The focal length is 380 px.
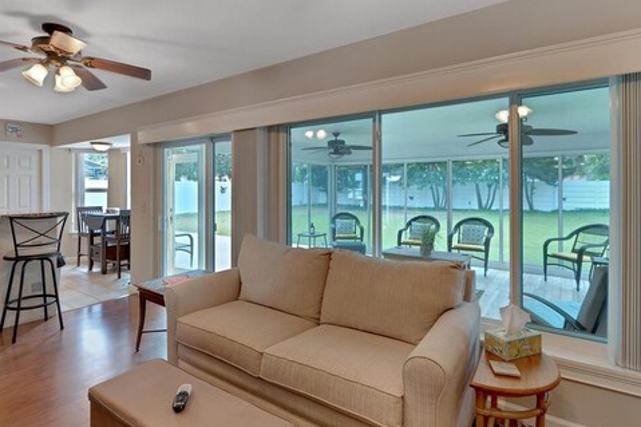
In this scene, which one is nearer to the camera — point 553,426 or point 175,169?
point 553,426

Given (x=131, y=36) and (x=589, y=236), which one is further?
(x=131, y=36)

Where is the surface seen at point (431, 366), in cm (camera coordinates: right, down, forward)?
(43, 59, 150)

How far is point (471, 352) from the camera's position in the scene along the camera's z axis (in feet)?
6.25

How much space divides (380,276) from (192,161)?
3.07 meters

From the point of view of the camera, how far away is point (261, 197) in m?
3.55

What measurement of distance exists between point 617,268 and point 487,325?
0.79 m

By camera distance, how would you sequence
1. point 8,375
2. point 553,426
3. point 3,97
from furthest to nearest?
point 3,97 → point 8,375 → point 553,426

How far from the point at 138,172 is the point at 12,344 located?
7.68 ft

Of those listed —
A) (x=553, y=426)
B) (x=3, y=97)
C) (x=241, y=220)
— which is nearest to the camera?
(x=553, y=426)

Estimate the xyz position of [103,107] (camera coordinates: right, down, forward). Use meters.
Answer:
(-3.02, -1.47, 5.12)

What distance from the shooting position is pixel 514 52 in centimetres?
231

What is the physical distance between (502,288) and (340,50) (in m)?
2.13

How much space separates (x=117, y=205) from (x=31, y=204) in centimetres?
134

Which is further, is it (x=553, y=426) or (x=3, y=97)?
(x=3, y=97)

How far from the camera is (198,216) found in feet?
14.6

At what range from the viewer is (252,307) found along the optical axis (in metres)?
2.63

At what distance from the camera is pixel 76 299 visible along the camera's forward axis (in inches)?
177

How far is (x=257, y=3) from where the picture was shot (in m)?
2.34

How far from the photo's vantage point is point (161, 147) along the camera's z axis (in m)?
4.69

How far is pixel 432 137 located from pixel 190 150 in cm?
287

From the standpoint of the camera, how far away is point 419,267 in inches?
86.9

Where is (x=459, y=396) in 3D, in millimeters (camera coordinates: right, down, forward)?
(615, 816, 1719)
